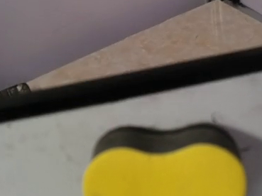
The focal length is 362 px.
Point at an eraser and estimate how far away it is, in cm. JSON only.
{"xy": [164, 189], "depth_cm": 7.9}
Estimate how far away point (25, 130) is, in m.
0.090
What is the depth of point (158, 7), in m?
0.737
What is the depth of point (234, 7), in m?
0.709
